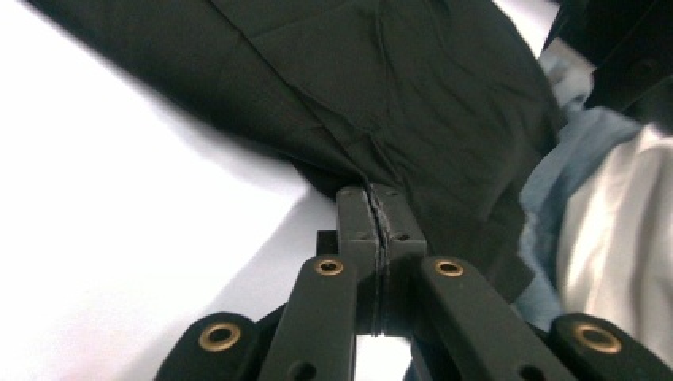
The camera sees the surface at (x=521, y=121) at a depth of 6.7 inches.
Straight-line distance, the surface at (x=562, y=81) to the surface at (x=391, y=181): 12.0 inches.
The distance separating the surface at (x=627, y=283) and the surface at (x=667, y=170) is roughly 4.3 inches.
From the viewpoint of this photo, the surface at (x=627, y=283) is 9.3 inches away.
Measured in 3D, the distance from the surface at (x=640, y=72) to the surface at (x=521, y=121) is 16.1 inches.
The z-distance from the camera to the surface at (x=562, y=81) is 12.8 inches.
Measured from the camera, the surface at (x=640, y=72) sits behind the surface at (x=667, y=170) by 6.2 inches.
